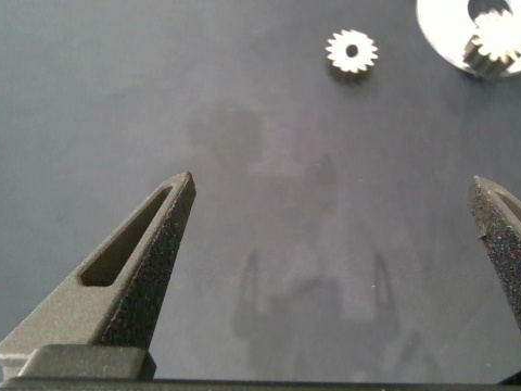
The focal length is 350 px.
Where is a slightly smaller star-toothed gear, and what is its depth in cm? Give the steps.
Location: (351, 49)
Edges: (333, 34), (368, 69)
Apparent span = √((368 - 333)² + (69 - 34)²) = 49 px
True span ≈ 4.5 cm
Depth = focal length × true span / apparent span = 350 × 4.5 / 49 = 32.1 cm
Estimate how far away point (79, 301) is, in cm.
7.1
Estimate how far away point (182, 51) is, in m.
0.33
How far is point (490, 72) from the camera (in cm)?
32.1
